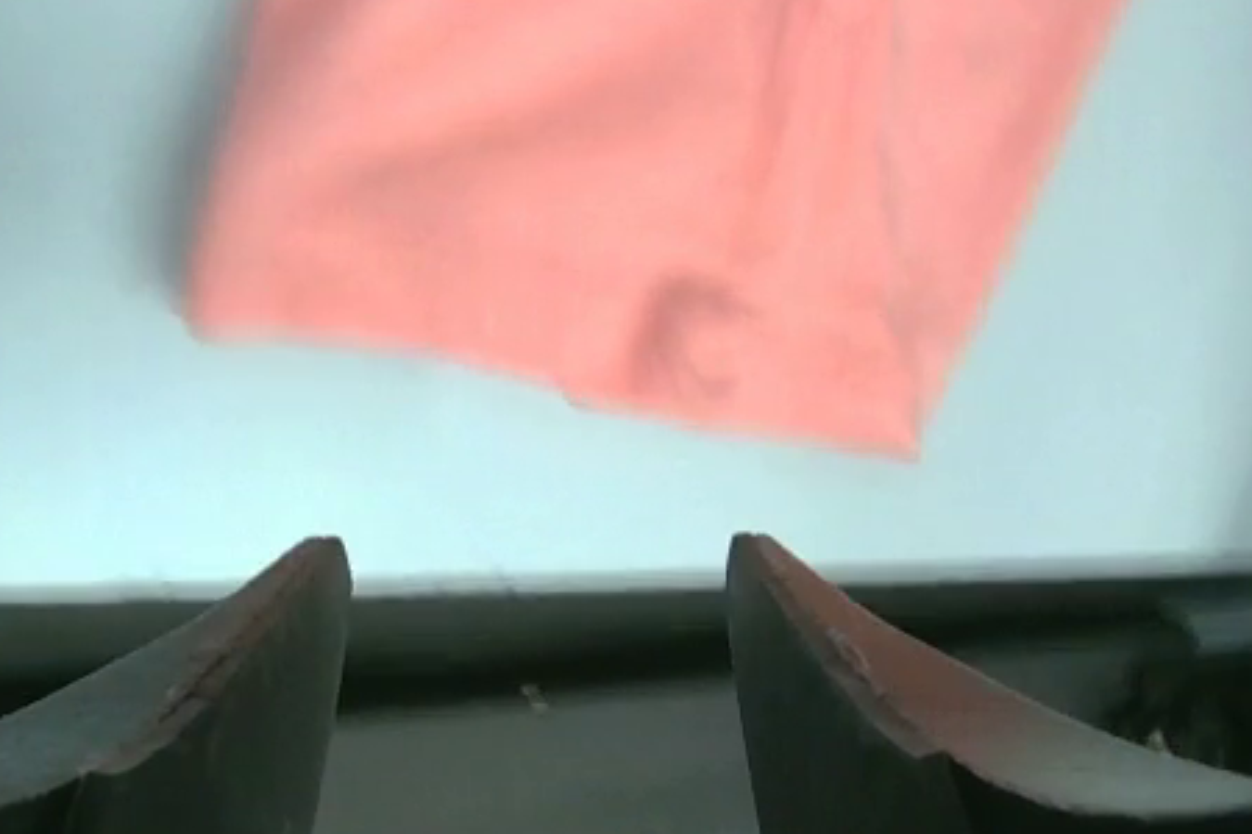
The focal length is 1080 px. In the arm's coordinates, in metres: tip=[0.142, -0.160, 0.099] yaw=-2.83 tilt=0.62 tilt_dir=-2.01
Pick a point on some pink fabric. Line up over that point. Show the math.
Pink fabric: at (663, 79)
Spot straight below the gripper: (348, 349)
Error right in the image ~ 0.070 m
Error up in the image ~ 0.049 m
Image right, in the arm's axes = (cos(yaw), sin(yaw)) = (cos(-2.83), sin(-2.83)) = (-0.952, -0.307)
Image up, in the arm's axes = (-sin(yaw), cos(yaw)) = (0.307, -0.952)
Move = error right * image right + error up * image up = 0.070 * (-0.952, -0.307) + 0.049 * (0.307, -0.952) = (-0.052, -0.068) m
Target = tip + move = (0.142, -0.160) + (-0.052, -0.068) = (0.090, -0.228) m
Distance to move = sqrt((-0.052)**2 + (-0.068)**2) = 0.086 m
Lined up before moving (within 0.02 m)? 0.086 >= 0.02, so no
